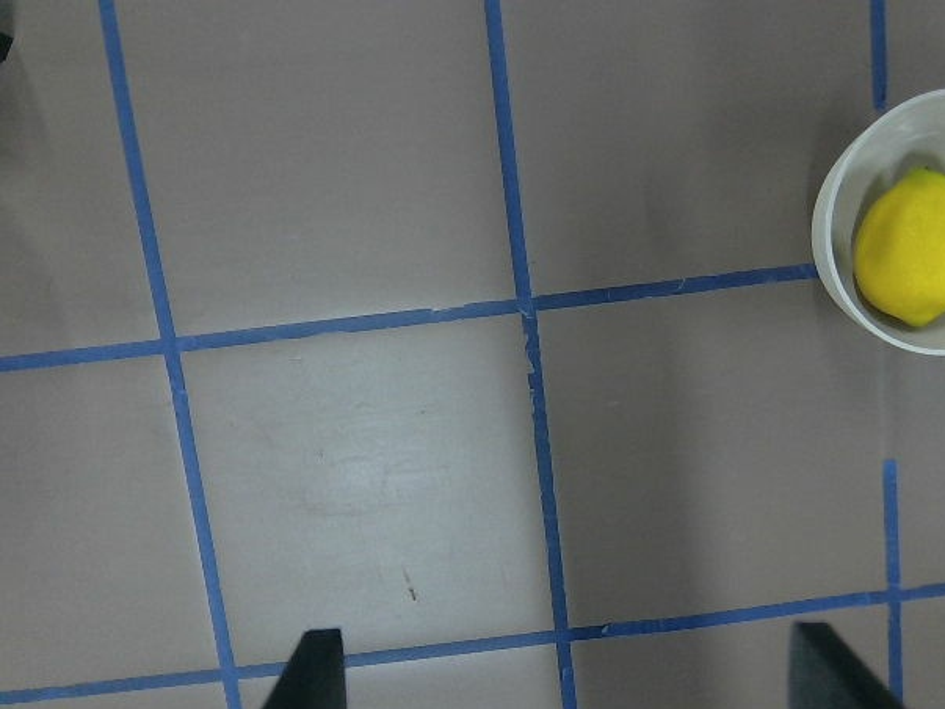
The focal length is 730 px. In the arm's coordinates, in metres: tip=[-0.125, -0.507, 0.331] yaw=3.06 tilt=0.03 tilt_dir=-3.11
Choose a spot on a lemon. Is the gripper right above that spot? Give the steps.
Lemon: pixel (917, 236)
Spot straight below the gripper: (514, 410)
Gap right in the image: about 0.238 m
Gap up in the image: about 0.107 m
Image right, in the arm's axes = (cos(yaw), sin(yaw)) = (cos(3.06), sin(3.06)) = (-0.997, 0.082)
Image up, in the arm's axes = (-sin(yaw), cos(yaw)) = (-0.082, -0.997)
Move = gap right * image right + gap up * image up = 0.238 * (-0.997, 0.082) + 0.107 * (-0.082, -0.997) = (-0.246, -0.087) m
New position = tip + move = (-0.125, -0.507) + (-0.246, -0.087) = (-0.371, -0.594) m
Distance to move = sqrt((-0.246)^2 + (-0.087)^2) = 0.261 m
Lined up (within 0.02 m)? 0.261 >= 0.02, so no
